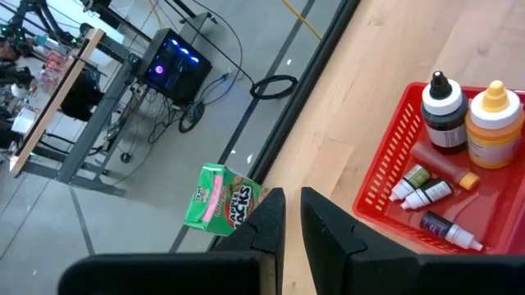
For the fingertips to be even with the red plastic tray at x=385, y=177, the arm must advance 16 cm.
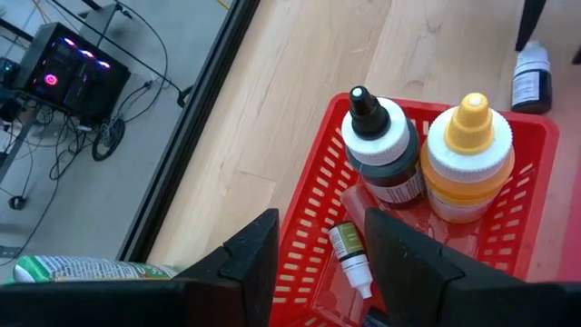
For the fingertips to be even with the small green-labelled vial at x=349, y=259, the arm must advance 5 cm.
